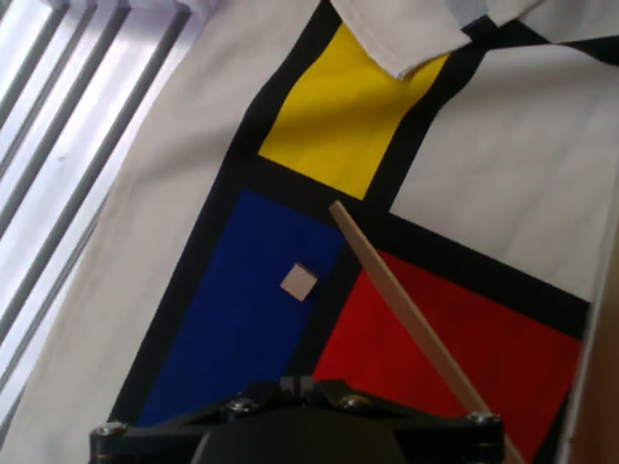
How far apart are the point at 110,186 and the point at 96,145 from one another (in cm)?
3.2

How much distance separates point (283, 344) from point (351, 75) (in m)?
0.20

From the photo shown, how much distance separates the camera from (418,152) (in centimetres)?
41.2

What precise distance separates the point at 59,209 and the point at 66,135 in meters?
0.05

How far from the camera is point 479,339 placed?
41.7 centimetres

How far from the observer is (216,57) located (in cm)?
41.1

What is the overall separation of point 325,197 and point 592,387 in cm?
21.4

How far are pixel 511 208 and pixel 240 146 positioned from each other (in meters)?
0.20

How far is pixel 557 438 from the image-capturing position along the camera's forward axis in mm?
417

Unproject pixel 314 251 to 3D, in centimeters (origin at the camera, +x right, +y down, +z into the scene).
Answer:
(0.3, 1.4, 42.0)

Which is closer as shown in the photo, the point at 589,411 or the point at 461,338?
the point at 589,411

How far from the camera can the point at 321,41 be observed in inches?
15.99

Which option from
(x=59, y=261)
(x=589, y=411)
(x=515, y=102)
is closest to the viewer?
(x=589, y=411)

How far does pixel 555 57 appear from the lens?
1.265 ft

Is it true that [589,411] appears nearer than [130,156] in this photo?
Yes

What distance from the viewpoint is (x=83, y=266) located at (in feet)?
1.40

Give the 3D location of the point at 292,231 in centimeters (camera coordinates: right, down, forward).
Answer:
(-1.3, 0.0, 42.0)

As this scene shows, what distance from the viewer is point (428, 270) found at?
0.42 metres

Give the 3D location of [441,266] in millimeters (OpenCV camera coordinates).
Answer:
(94, 24, 416)

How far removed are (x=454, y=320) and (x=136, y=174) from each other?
25.1 cm

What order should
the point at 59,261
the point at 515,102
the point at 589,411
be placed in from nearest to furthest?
1. the point at 589,411
2. the point at 515,102
3. the point at 59,261

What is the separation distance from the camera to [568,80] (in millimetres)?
397

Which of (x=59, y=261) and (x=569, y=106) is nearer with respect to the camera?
(x=569, y=106)
